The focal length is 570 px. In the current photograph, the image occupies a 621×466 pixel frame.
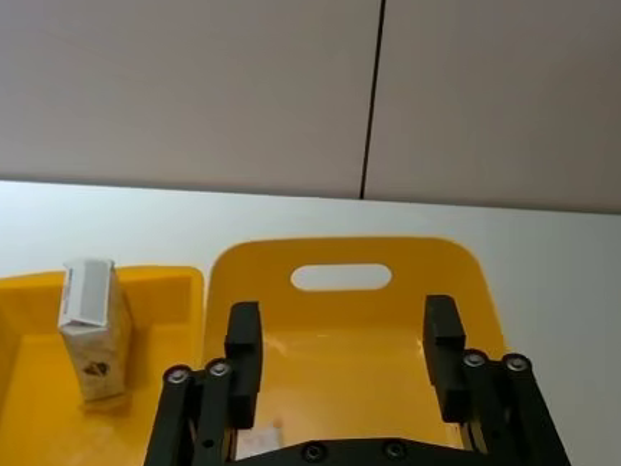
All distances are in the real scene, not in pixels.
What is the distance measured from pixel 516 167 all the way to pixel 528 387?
500 mm

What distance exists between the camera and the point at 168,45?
1.710 ft

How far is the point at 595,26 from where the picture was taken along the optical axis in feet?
1.600

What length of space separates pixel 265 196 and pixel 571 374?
0.364 m

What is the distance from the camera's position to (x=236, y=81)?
1.788ft

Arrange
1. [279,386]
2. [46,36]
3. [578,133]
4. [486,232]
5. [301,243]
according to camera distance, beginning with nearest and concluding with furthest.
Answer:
[301,243]
[279,386]
[46,36]
[578,133]
[486,232]

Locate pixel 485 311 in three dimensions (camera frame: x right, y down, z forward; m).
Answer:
(0.127, 0.057, 0.408)

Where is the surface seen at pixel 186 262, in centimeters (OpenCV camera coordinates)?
(-12.6, 3.0, 57.6)

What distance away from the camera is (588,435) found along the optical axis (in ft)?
1.493

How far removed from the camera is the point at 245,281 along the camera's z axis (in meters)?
0.457

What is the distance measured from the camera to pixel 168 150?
613mm

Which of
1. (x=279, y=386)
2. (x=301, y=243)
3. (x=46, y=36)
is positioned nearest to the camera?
(x=301, y=243)

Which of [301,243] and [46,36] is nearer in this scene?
[301,243]

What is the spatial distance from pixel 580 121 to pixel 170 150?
0.420 meters

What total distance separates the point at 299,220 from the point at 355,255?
181 mm

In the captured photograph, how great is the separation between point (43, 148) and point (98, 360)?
305mm

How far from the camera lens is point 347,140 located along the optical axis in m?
0.590

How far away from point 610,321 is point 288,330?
0.313 m

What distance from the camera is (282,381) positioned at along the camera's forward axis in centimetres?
48.1

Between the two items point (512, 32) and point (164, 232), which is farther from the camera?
point (164, 232)

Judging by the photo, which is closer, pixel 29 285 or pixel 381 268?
pixel 29 285

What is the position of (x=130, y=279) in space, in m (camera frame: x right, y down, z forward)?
(-0.148, 0.039, 0.467)

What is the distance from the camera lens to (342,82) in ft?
1.772
